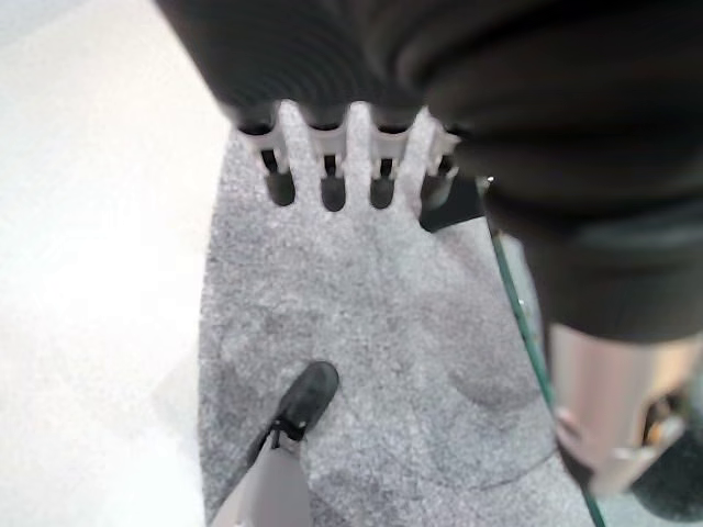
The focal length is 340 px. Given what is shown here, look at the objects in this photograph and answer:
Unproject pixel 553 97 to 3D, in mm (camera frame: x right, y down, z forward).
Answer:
(22, -22, 40)

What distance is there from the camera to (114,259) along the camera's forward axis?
0.581 m

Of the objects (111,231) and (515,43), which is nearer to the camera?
(515,43)

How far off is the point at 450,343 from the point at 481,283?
13.8 cm

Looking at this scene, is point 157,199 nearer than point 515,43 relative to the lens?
No

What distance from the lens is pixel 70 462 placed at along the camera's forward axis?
515 mm

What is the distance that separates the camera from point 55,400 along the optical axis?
52.9cm

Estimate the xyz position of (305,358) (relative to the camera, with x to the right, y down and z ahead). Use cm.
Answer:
(-9.7, 13.2, 59.2)

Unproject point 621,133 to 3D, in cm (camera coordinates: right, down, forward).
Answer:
(2.9, -1.7, 3.9)

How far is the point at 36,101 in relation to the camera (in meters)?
0.616

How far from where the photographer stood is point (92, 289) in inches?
22.32

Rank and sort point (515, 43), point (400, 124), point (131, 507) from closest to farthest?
point (515, 43) → point (400, 124) → point (131, 507)

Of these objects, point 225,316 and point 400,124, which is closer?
point 400,124

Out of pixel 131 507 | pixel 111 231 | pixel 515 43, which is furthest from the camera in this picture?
pixel 111 231

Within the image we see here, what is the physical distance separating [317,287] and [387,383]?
0.697 ft

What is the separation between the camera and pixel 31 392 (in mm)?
527

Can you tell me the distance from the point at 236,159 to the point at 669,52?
701 mm

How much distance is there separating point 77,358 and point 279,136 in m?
0.624

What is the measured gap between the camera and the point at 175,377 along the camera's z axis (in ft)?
1.831

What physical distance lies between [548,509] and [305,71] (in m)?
0.759

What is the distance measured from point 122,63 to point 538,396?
3.335 feet

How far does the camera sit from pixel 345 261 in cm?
64.3

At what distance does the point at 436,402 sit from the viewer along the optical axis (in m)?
0.610
